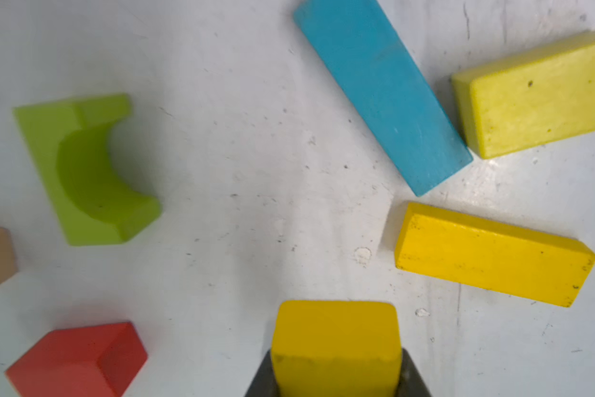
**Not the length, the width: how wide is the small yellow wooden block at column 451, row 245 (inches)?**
1.2in.

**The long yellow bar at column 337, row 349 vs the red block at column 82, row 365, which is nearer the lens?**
The long yellow bar.

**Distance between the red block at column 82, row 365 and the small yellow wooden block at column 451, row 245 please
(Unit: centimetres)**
20.1cm.

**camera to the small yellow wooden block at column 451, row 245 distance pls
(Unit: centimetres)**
15.1cm.

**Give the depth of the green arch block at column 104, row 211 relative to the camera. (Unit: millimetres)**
144mm.

